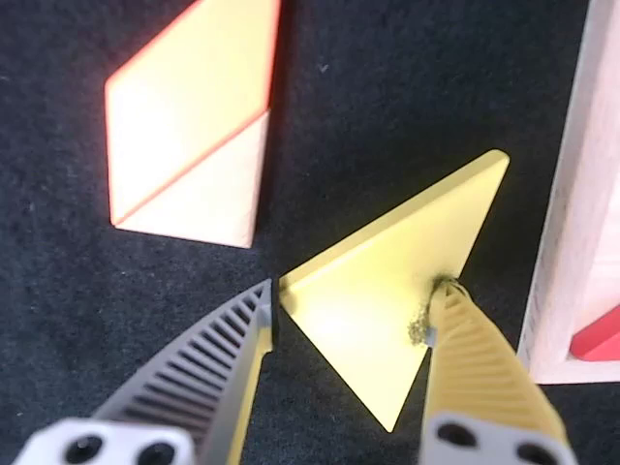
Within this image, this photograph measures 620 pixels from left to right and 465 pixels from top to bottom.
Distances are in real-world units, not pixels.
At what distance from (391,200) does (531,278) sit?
0.157 feet

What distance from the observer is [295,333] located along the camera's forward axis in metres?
0.130

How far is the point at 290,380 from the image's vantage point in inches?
5.45

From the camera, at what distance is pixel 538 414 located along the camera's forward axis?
79 mm

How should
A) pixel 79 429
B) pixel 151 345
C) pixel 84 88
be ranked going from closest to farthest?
pixel 79 429 < pixel 84 88 < pixel 151 345

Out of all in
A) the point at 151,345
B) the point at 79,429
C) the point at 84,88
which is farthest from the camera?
the point at 151,345

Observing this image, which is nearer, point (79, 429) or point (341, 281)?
point (79, 429)

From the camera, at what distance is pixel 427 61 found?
94 mm

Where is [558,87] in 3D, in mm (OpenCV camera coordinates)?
(57, -31, 98)

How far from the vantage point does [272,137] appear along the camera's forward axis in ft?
0.337

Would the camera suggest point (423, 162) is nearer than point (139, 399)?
No

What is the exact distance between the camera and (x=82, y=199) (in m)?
0.108

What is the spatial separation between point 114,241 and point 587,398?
0.494 feet

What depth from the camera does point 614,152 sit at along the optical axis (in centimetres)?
9.9

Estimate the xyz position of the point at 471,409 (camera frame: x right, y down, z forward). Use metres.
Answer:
(0.031, 0.033, 0.081)

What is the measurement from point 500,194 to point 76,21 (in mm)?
104

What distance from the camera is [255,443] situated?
152 mm

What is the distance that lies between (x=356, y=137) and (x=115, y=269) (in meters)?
0.071

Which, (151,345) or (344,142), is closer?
(344,142)

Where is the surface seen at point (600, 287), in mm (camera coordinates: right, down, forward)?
(81, 16, 119)

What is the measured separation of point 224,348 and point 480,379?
54 mm

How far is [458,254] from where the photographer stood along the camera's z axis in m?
0.113

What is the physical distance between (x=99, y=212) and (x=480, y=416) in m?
0.095
